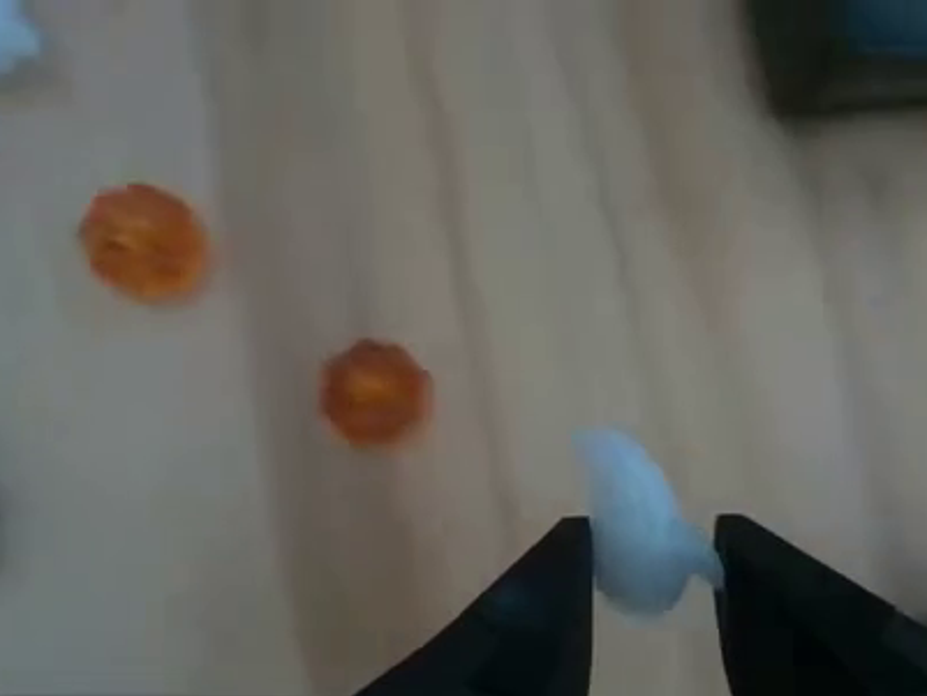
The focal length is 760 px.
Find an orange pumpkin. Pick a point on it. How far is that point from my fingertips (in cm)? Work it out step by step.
Where the fingertips would meet: at (652, 547), depth: about 10.9 cm
Orange pumpkin: at (142, 232), depth: about 15.3 cm
Ahead = object depth - fingertip depth = 15.3 - 10.9 = 4.4 cm
Right of the fingertips: about -10.0 cm
Down from the fingertips: about -5.7 cm
Straight-line distance = sqrt(ahead^2 + right^2 + down^2) = sqrt(4.4^2 + (-10.0)^2 + (-5.7)^2) = 12.3 cm
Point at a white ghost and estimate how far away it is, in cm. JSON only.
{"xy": [650, 546], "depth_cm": 10.8}
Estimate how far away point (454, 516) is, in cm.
17.1
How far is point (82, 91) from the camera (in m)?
0.16
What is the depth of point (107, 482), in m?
0.16
